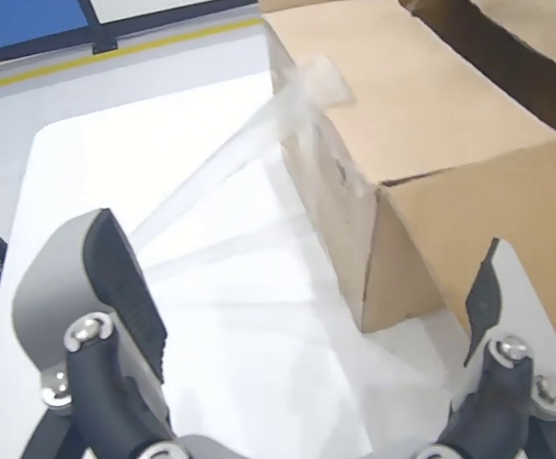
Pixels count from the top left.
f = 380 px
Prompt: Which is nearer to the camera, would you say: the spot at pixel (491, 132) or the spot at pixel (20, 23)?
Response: the spot at pixel (491, 132)

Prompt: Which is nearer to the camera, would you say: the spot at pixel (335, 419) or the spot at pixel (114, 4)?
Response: the spot at pixel (335, 419)

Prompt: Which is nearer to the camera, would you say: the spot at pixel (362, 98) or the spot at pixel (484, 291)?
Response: the spot at pixel (484, 291)

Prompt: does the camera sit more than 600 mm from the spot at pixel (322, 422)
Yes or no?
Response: no

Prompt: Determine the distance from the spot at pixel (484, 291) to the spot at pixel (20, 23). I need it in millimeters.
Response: ~2566 mm

